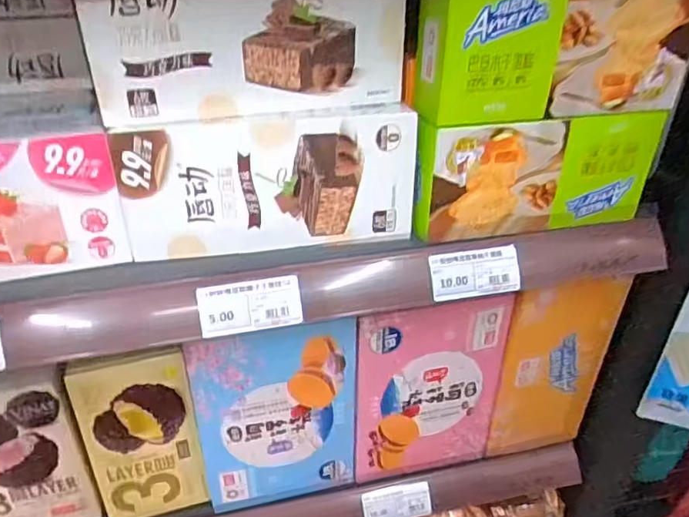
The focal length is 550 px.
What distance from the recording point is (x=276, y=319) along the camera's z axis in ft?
1.382

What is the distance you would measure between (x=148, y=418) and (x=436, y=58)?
403mm

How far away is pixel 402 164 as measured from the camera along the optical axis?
1.438 feet

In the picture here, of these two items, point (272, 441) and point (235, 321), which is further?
point (272, 441)

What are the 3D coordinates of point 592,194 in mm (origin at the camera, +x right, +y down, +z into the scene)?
(206, -52, 476)

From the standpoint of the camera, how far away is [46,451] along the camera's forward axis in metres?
0.495

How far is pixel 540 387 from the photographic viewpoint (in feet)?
1.917

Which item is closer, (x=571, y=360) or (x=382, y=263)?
(x=382, y=263)

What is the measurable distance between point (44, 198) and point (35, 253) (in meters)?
0.045

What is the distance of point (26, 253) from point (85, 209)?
0.056m

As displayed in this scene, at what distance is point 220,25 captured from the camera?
388mm

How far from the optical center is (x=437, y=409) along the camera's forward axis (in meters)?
0.566

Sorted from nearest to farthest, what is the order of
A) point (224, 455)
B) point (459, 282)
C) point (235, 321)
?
point (235, 321) → point (459, 282) → point (224, 455)

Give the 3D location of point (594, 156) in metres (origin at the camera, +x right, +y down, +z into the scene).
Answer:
(0.199, -0.080, 0.457)

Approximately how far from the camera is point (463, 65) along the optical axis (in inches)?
15.60

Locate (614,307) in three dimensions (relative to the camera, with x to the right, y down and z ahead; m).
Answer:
(0.264, 0.049, 0.552)

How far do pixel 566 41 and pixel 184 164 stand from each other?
285 mm

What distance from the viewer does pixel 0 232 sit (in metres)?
0.394

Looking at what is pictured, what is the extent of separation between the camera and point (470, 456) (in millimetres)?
618

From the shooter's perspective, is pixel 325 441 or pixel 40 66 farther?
pixel 325 441

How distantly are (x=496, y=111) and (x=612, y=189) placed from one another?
138 mm

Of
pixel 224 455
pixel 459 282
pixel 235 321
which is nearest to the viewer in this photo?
pixel 235 321

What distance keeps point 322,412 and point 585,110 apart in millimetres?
346
